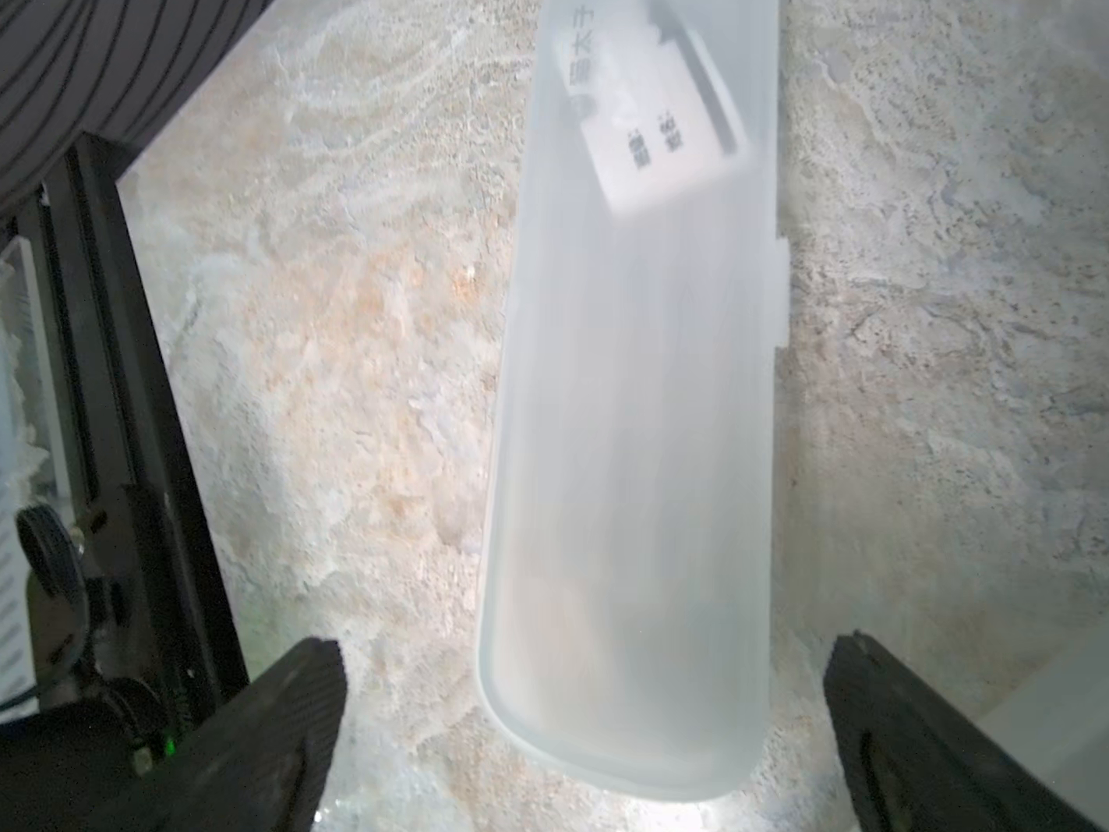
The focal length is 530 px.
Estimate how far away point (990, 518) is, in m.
0.113
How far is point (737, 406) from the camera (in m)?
0.135
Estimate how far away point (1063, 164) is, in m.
0.119
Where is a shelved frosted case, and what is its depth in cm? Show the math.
Location: (627, 519)
Opposite edges: (503, 349), (773, 362)
Size in the image = sqrt((773 - 503)^2 + (362 - 349)^2) = 270 px
True size: about 7.9 cm
Depth = focal length * true size / size in the image = 530 * 7.9 / 270 = 15.5 cm
